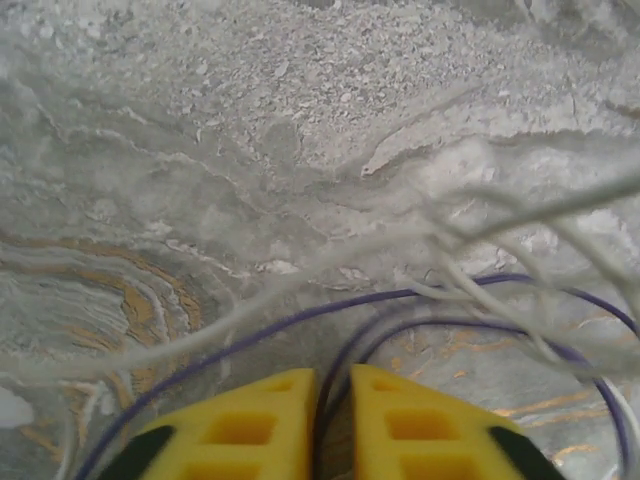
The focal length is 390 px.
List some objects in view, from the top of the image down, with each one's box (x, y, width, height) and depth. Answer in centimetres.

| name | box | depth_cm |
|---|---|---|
| white cable | [0, 172, 640, 212] | 9.0 |
| white cable | [54, 392, 23, 88] | 8.8 |

